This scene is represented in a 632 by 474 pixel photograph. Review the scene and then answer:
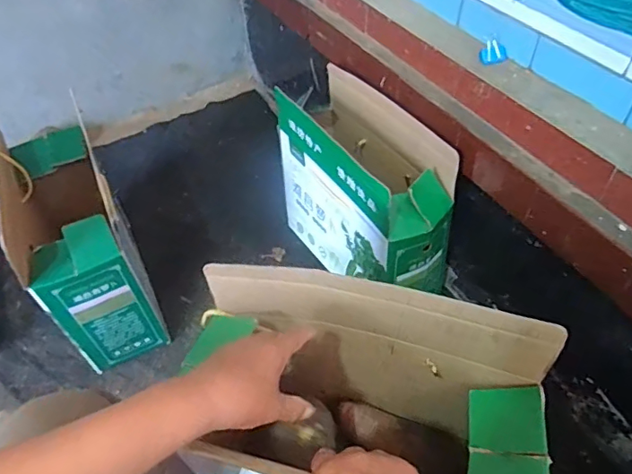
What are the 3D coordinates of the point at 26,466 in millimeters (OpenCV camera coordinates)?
(-167, 132, 290)

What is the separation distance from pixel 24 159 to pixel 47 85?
409 mm

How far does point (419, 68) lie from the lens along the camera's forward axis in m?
0.769

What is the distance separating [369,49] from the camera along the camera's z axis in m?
0.858

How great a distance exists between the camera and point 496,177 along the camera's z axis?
2.323ft

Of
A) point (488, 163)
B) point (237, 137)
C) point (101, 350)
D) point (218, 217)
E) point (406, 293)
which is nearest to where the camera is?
point (406, 293)

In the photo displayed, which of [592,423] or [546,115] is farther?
[592,423]

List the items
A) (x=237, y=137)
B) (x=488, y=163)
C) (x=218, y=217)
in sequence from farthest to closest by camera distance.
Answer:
(x=237, y=137) > (x=218, y=217) > (x=488, y=163)

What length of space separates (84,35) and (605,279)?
119.0 centimetres

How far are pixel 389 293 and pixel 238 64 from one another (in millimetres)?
1121

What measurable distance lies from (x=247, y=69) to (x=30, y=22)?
0.543 meters

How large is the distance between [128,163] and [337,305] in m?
0.917

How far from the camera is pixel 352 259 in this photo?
910mm

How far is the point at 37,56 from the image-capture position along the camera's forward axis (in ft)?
3.836

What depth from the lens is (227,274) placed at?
1.679 feet

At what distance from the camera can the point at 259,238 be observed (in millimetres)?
1090

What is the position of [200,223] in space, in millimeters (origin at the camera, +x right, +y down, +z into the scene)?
(-264, -31, 1151)

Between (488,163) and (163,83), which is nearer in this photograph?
(488,163)

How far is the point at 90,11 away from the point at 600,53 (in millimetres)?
1075

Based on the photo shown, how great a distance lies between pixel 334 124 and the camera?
0.999 meters

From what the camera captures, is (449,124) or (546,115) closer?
(546,115)

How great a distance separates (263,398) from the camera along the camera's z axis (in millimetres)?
385

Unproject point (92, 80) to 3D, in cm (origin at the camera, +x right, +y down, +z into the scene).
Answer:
(-55.2, -38.8, 124.7)
